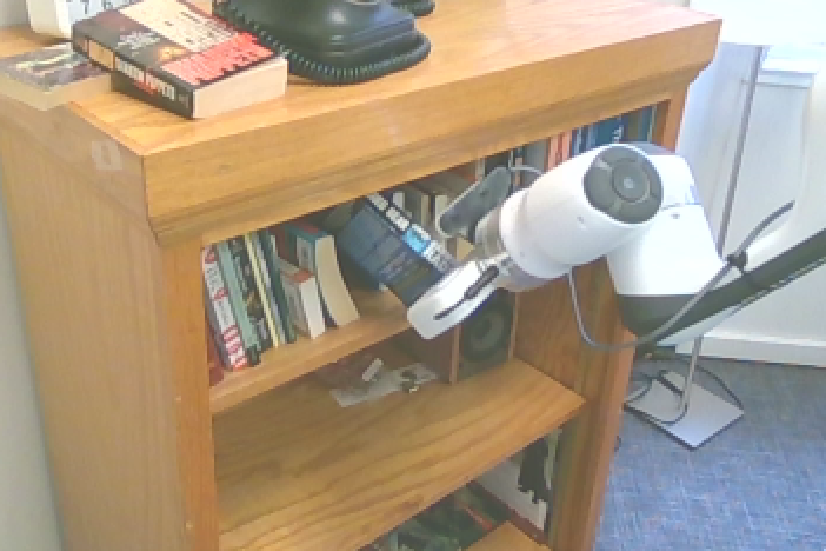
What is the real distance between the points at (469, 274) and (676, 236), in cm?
19.0
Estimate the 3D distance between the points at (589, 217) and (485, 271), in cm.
14.1
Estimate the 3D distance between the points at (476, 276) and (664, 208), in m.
0.18
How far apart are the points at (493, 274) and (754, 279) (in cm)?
22.9
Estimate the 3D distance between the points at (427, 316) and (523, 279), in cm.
10.1
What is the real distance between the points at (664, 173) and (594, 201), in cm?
9.3
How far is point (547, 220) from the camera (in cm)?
79.5
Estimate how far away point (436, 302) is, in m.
0.88
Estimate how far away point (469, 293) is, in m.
0.86
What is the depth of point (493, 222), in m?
0.87
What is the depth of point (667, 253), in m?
0.81
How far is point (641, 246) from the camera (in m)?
0.82
